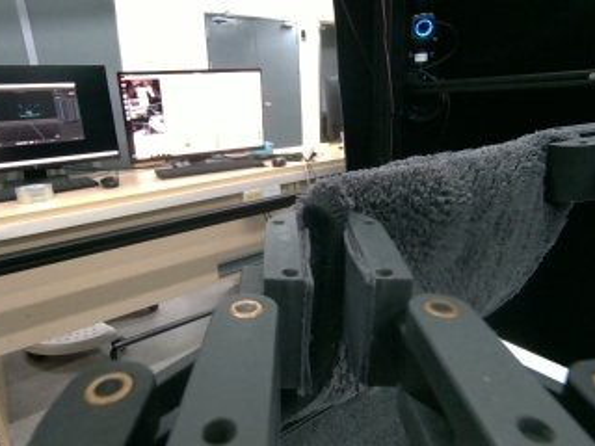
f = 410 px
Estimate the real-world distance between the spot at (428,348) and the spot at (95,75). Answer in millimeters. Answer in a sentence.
From the spot at (428,348) to the spot at (95,75) it is 1750 millimeters.

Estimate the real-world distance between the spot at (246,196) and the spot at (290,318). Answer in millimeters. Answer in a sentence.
From the spot at (246,196) to the spot at (290,318) it is 1474 millimeters.

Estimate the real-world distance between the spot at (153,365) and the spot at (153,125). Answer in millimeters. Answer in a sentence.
From the spot at (153,365) to the spot at (153,125) it is 981 millimeters.

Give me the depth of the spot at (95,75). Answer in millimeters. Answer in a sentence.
In this image, the depth of the spot at (95,75) is roughly 1508 millimeters.

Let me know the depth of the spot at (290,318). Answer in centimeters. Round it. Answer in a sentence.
From the lens, the spot at (290,318) is about 8 centimeters away.

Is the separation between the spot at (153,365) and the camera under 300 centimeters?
yes

